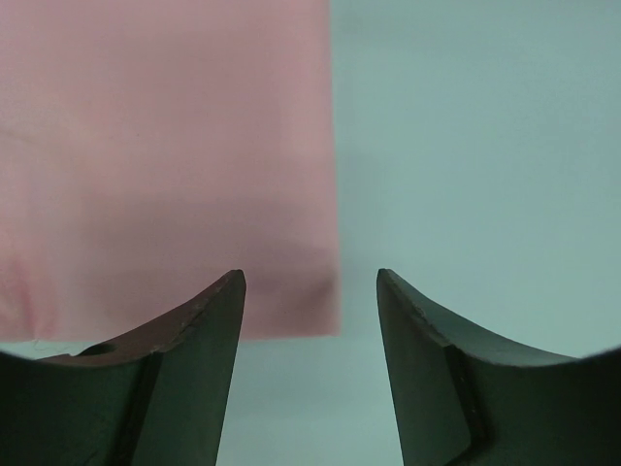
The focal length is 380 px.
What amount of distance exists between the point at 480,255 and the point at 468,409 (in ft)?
0.462

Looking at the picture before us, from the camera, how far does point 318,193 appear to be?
0.180 m

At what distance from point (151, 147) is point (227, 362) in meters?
0.106

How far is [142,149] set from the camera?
0.563 feet

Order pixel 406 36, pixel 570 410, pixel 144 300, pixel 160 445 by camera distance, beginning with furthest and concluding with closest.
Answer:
1. pixel 144 300
2. pixel 406 36
3. pixel 160 445
4. pixel 570 410

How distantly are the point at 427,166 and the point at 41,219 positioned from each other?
0.614 feet

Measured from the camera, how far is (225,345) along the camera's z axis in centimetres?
11.7

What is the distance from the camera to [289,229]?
0.183 meters

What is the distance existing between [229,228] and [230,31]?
0.087 meters

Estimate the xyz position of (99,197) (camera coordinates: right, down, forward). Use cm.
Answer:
(-10.1, -1.8, 17.8)

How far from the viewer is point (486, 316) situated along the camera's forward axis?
7.78 inches

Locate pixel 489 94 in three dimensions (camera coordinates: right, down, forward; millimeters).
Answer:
(80, -65, 172)

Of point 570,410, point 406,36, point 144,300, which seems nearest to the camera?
point 570,410

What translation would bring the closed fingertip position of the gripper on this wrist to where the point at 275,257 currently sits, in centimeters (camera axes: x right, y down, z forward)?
(-1.7, -0.7, 3.7)

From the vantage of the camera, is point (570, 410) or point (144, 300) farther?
point (144, 300)

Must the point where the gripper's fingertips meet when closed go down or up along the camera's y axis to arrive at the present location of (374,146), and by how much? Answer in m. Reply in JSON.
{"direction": "up", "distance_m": 0.060}

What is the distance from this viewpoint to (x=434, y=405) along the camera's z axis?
0.080 meters

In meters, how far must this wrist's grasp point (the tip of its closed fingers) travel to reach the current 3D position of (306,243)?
0.038

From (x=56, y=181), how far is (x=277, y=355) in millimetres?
138

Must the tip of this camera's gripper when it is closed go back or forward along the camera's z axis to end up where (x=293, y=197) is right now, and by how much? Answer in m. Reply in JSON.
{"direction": "forward", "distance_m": 0.030}

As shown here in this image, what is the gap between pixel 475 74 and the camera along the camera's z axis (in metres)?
0.170

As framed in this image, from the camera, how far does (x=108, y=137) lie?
170 millimetres

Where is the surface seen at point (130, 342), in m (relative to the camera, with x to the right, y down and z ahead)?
(-0.039, 0.022, 0.079)

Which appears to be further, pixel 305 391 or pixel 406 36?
pixel 305 391

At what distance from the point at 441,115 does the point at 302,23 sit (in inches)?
2.90

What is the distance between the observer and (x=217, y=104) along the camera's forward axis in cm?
16.7
